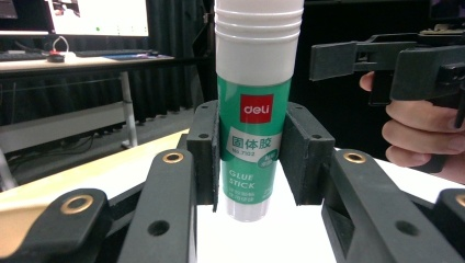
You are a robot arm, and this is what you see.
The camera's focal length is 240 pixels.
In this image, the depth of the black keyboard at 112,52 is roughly 1.46 metres.
